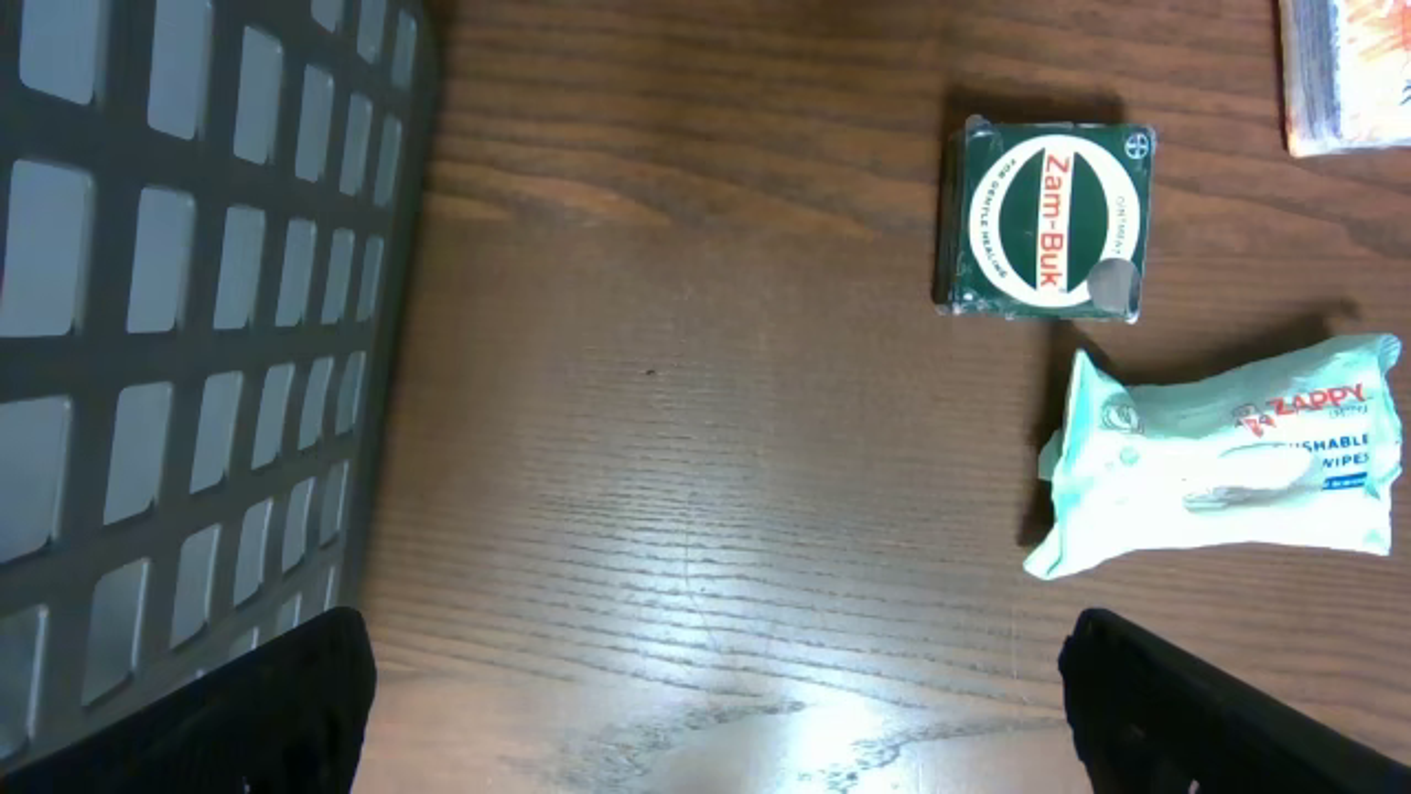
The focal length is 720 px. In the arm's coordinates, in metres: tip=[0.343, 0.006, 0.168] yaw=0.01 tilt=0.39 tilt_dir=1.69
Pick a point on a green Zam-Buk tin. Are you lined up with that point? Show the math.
Green Zam-Buk tin: pixel (1046, 190)
Going straight down, the gripper lands at: (727, 454)
Offset right in the image ≈ 0.103 m
Offset up in the image ≈ 0.092 m
Image right, in the arm's axes = (cos(yaw), sin(yaw)) = (cos(0.01), sin(0.01)) = (1.000, 0.010)
Image up, in the arm's axes = (-sin(yaw), cos(yaw)) = (-0.010, 1.000)
Move = offset right × image right + offset up × image up = 0.103 × (1.000, 0.010) + 0.092 × (-0.010, 1.000) = (0.102, 0.093) m
Goal = tip + move = (0.343, 0.006) + (0.102, 0.093) = (0.445, 0.099) m
Length of the move = √(0.102² + 0.093²) = 0.138 m
Lined up (within 0.02 m)? 0.138 ≥ 0.02, so no
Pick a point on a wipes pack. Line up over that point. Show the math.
Wipes pack: pixel (1246, 455)
Going straight down, the gripper lands at: (727, 454)
Offset right in the image ≈ 0.164 m
Offset up in the image ≈ 0.007 m
Image right, in the arm's axes = (cos(yaw), sin(yaw)) = (cos(0.01), sin(0.01)) = (1.000, 0.010)
Image up, in the arm's axes = (-sin(yaw), cos(yaw)) = (-0.010, 1.000)
Move = offset right × image right + offset up × image up = 0.164 × (1.000, 0.010) + 0.007 × (-0.010, 1.000) = (0.164, 0.009) m
Goal = tip + move = (0.343, 0.006) + (0.164, 0.009) = (0.507, 0.015) m
Length of the move = √(0.164² + 0.009²) = 0.164 m
Lined up before the move (within 0.02 m)? 0.164 ≥ 0.02, so no
